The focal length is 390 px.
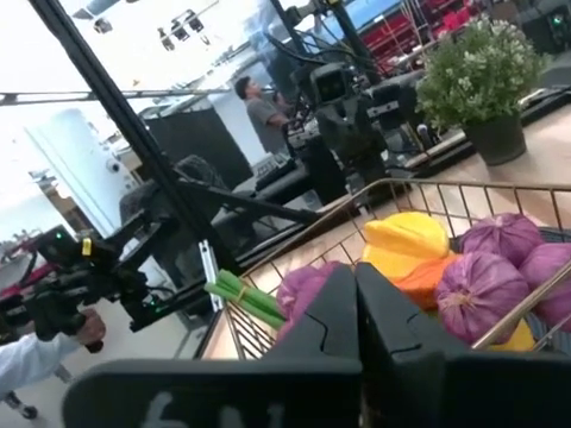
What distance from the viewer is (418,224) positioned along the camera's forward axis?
1.182 ft

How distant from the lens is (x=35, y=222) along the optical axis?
4.118 meters

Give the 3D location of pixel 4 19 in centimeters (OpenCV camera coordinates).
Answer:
(-279.9, -194.1, 399.2)

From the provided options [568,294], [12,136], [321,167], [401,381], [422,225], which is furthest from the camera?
[12,136]

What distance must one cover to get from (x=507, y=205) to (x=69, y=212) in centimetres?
466.3

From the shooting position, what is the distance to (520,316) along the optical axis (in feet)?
0.608

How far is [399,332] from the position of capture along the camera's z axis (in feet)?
0.218

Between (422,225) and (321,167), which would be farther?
(321,167)

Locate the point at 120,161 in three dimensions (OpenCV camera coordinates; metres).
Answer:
(-1.950, -0.630, 4.703)

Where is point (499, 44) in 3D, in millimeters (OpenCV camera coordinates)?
(322, -256, 562)

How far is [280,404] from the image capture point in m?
0.036

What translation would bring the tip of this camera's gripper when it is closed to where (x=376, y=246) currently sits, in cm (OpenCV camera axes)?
(7.1, 1.2, 25.7)

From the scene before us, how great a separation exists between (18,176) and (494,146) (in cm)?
466.6

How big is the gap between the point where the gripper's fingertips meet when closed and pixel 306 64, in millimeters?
566

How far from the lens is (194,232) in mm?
888

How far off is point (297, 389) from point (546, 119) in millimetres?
777

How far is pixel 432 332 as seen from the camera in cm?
6.6

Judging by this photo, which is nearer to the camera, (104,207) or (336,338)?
(336,338)

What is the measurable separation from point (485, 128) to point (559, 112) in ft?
0.552

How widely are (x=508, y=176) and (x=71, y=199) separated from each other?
4.652 meters

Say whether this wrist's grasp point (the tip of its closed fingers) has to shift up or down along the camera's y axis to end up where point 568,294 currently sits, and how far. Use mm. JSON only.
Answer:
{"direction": "down", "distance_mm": 25}

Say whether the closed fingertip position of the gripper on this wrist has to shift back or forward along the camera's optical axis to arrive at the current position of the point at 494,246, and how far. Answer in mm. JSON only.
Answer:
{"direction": "forward", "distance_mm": 144}

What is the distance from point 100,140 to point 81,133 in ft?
0.684

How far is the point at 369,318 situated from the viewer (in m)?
0.078

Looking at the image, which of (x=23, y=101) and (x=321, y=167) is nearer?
(x=321, y=167)

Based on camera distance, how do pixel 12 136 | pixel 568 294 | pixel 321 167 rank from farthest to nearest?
1. pixel 12 136
2. pixel 321 167
3. pixel 568 294

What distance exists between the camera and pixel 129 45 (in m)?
4.162
